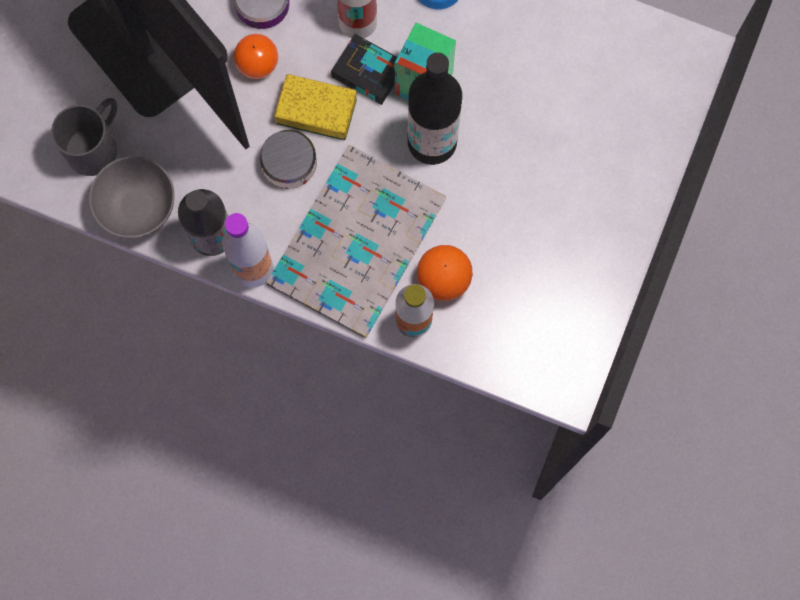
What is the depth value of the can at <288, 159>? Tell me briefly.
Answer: The can at <288, 159> sits 2.13 metres from the camera.
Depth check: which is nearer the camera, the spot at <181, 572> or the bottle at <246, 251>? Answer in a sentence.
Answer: Measured from the camera, the closer of the spot at <181, 572> and the bottle at <246, 251> is the bottle at <246, 251>.
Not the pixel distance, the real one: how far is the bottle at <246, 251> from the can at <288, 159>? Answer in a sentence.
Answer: The segment joining the bottle at <246, 251> and the can at <288, 159> has a length of 0.22 metres.
